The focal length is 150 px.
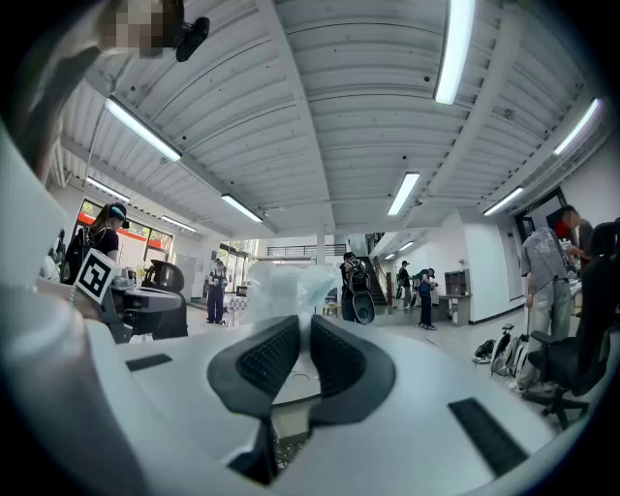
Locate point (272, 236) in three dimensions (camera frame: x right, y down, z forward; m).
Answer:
(-1.129, -0.265, 4.595)

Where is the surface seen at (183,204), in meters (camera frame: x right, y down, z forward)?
(-3.210, -1.040, 3.039)

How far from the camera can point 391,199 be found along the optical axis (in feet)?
8.85

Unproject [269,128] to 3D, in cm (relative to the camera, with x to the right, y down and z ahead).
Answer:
(-46.8, -143.2, 148.4)

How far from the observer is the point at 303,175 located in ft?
7.62

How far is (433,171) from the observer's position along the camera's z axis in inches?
73.23

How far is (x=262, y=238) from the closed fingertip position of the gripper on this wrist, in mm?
4664

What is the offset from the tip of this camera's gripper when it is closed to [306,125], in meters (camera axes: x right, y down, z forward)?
(-0.008, -1.332, 1.201)

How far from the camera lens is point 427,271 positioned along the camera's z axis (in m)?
2.87

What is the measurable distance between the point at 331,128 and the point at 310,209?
2.01 metres

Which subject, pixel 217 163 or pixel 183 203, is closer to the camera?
pixel 217 163

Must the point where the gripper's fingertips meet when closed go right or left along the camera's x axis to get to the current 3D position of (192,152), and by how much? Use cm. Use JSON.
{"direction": "left", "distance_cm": 175.1}

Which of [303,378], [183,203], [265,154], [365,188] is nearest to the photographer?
[303,378]

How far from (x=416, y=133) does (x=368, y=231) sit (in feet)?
9.17

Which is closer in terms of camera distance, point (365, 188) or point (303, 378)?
point (303, 378)

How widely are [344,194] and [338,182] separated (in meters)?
0.38

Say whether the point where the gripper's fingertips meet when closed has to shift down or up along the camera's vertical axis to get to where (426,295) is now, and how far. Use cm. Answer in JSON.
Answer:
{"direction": "down", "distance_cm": 110.8}

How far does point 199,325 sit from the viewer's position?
260.9 cm

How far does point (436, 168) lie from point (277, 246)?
4.45 meters

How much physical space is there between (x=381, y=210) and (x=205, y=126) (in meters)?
3.67

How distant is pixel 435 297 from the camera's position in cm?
312.2

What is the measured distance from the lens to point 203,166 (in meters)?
1.97

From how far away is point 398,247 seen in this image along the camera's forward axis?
435.8 cm

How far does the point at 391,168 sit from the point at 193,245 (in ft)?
19.84

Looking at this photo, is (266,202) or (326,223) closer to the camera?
(266,202)

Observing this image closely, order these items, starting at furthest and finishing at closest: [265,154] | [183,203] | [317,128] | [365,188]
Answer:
[183,203] → [365,188] → [265,154] → [317,128]

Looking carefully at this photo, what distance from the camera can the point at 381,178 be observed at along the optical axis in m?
2.25
